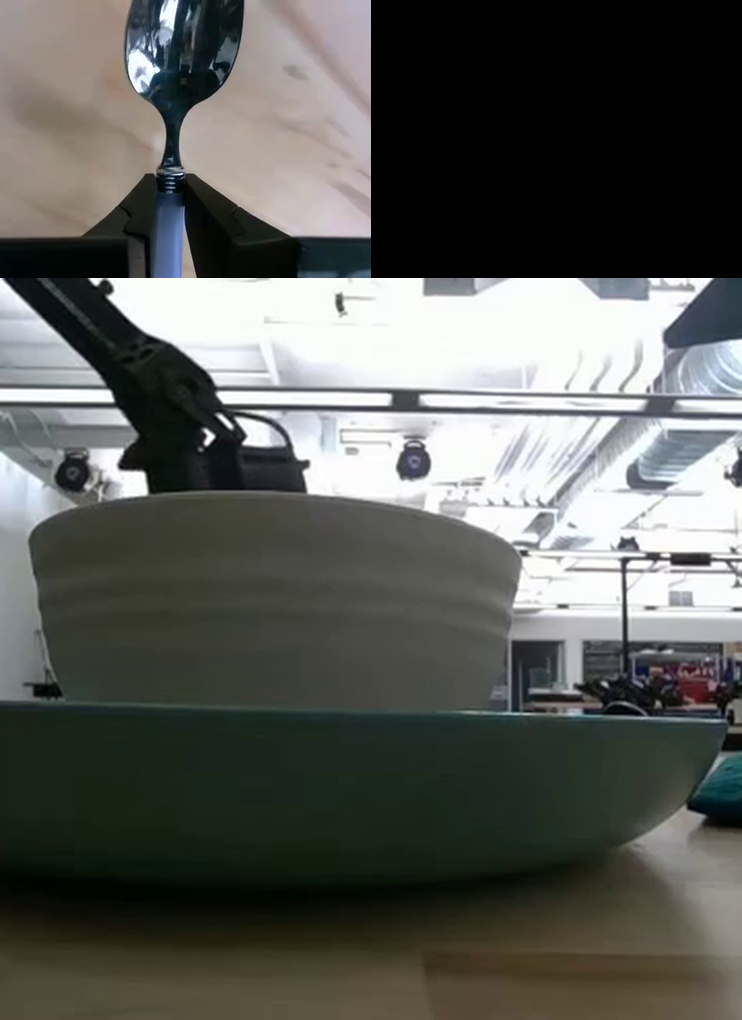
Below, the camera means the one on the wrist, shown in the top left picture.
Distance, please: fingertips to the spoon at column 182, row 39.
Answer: 5.9 centimetres
